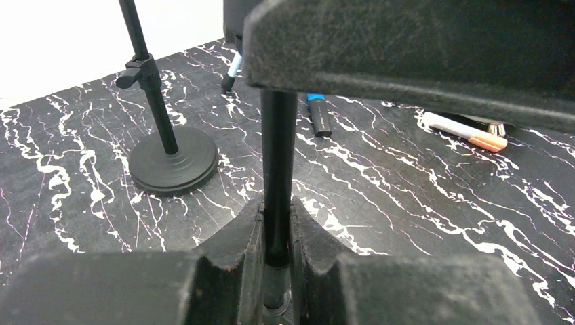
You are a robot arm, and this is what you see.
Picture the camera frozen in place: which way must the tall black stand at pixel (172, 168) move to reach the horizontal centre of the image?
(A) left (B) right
(B) right

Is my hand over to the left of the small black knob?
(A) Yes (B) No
(B) No

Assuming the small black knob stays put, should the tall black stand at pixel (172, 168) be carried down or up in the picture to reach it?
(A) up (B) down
(A) up

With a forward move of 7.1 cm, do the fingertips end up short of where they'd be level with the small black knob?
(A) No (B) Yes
(B) Yes

